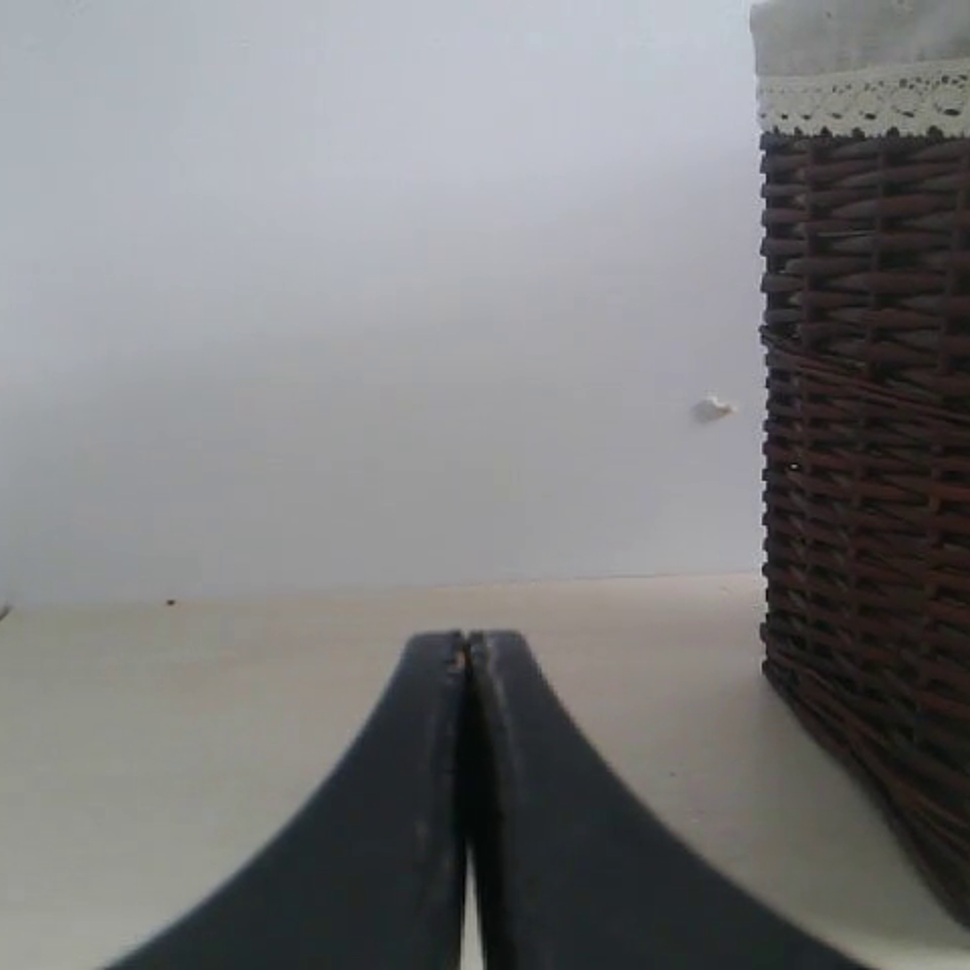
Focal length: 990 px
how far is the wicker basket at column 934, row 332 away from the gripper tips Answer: About 12.3 in.
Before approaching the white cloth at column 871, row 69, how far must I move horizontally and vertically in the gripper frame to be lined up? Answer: Right: 6.2 in, up: 2.7 in.
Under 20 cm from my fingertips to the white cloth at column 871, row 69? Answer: No.
